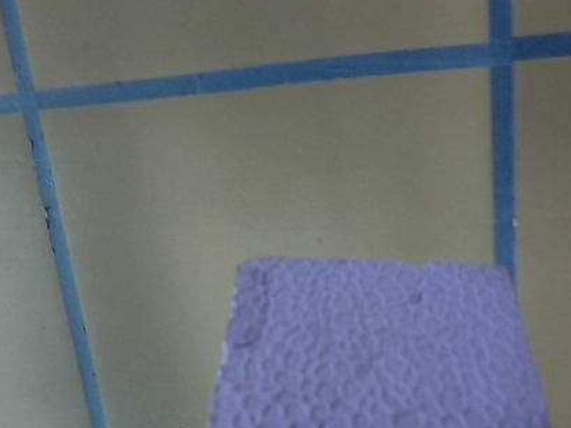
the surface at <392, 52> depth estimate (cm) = 29.1
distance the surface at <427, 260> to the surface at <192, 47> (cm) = 15.3
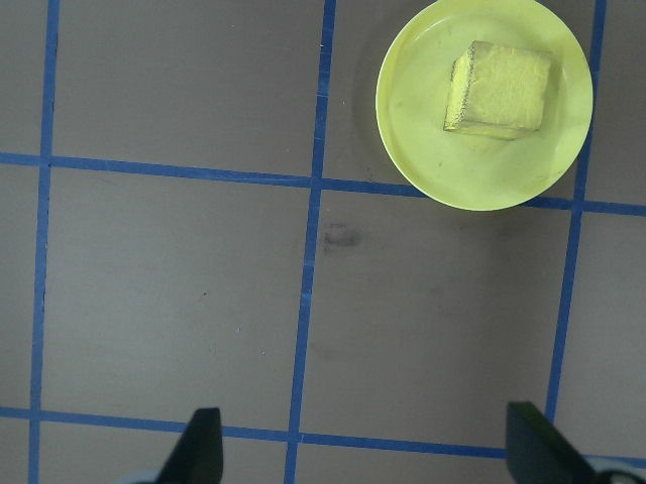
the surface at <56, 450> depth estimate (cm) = 44.1
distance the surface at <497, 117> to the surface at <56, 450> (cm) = 49.2
